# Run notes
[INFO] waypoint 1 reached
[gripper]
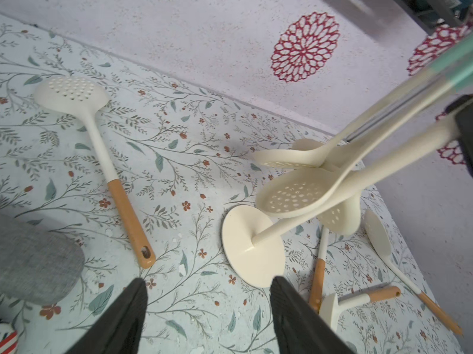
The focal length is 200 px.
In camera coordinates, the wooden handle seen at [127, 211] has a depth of 262 mm.
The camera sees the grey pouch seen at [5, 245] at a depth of 177 mm.
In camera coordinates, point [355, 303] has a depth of 423 mm.
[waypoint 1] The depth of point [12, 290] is 168 mm.
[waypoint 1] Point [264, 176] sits 477 mm from the camera.
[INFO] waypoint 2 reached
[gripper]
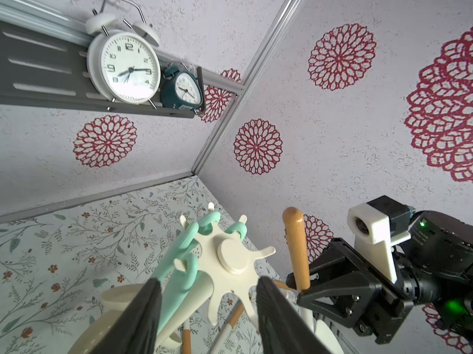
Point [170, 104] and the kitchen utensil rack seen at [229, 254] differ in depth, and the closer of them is the kitchen utensil rack seen at [229, 254].
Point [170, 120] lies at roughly 601 mm from the camera.
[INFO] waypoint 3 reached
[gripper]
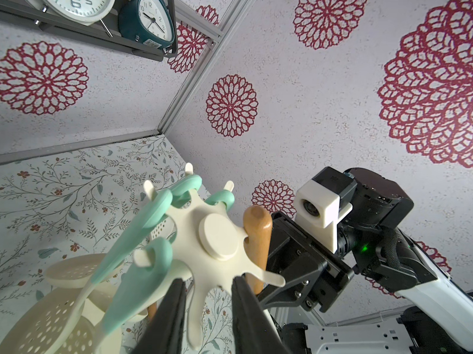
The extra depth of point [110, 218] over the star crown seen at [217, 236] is 352 mm.
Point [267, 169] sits 754 mm from the camera.
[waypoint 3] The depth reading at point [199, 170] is 867 mm.
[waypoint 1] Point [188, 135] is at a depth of 417 mm.
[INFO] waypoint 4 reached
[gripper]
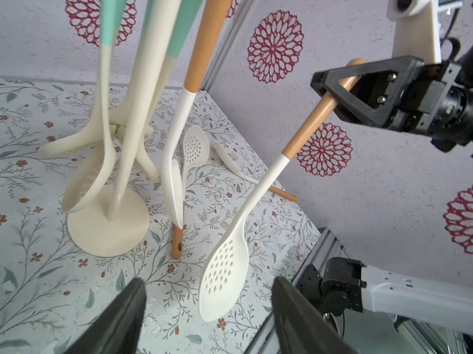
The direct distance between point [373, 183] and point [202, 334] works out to 607 mm.
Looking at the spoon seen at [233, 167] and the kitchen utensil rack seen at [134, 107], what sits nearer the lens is the kitchen utensil rack.
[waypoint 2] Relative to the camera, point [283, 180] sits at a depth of 775 mm.
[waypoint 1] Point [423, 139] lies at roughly 183 mm from the camera.
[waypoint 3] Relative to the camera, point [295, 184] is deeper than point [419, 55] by 204 mm.
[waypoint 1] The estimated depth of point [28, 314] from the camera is 186 mm.
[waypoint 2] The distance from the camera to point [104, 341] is 52 mm.
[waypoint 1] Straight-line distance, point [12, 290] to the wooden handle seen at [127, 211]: 128 mm.
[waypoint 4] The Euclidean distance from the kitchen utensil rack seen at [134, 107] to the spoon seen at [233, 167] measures 436 mm.
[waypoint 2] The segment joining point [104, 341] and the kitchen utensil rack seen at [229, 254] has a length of 104 mm.
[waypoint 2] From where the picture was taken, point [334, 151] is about 674 mm away.
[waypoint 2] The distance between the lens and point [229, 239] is 162 mm.
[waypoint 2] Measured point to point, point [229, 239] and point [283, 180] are 639 mm apart.
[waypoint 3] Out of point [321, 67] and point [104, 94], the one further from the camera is point [321, 67].
